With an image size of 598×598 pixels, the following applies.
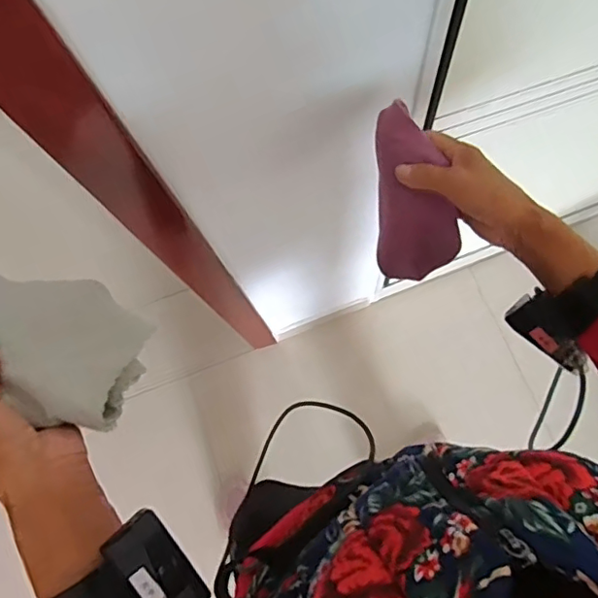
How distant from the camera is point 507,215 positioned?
1.373 feet

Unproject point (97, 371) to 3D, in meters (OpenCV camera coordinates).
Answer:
(-0.145, 0.049, 0.433)

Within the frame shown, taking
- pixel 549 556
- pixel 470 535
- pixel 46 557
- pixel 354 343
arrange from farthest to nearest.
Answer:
pixel 354 343 > pixel 46 557 > pixel 470 535 > pixel 549 556

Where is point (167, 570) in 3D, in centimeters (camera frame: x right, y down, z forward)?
(-7.4, 15.7, 35.9)

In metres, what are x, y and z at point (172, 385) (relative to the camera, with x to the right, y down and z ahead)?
(-0.287, 0.190, 1.364)

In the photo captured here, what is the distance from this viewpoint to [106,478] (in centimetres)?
124.2

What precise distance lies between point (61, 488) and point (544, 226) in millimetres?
388

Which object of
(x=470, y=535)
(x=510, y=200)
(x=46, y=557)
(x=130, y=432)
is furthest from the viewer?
(x=130, y=432)

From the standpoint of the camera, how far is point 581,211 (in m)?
1.441

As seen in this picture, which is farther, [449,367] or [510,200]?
[449,367]

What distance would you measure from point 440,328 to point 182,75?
3.405 feet

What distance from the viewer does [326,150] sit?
1.949 feet

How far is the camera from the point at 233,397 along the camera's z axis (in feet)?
4.649

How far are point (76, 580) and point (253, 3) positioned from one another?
440 mm

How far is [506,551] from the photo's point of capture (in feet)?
0.735

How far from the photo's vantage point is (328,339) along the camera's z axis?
1454 mm

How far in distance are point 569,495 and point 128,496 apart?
1.144 meters

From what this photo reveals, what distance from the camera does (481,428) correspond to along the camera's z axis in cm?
131.4

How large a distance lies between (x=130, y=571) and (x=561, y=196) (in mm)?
1440

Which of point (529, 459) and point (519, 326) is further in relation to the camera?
point (519, 326)

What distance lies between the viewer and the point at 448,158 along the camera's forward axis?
46.2 centimetres

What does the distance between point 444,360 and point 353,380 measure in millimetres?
237

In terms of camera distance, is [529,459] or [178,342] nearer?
[529,459]
